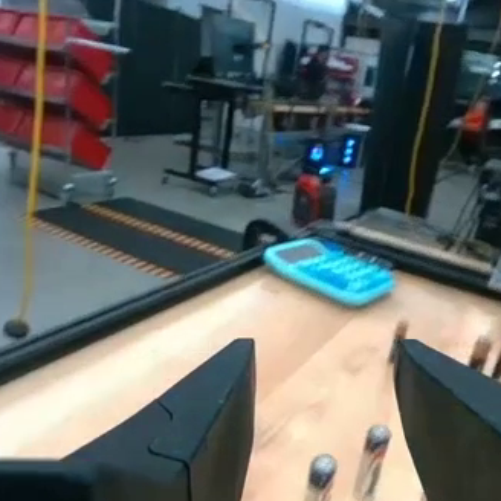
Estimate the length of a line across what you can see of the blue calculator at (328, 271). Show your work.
Real size ≈ 17.0 cm
Opposite edges: (267, 250), (388, 292)
Size in pixels = √((388 - 267)² + (292 - 250)²) = 128 px
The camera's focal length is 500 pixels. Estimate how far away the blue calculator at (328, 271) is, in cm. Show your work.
Distance = focal length × real size / size in pixels = 500 × 17.0 / 128 = 66.4 cm
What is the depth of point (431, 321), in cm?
59.8
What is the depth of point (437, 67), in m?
4.105
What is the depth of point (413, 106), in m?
4.239
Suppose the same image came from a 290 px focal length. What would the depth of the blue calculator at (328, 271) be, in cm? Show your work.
Distance = focal length × real size / size in pixels = 290 × 17.0 / 128 = 38.5 cm
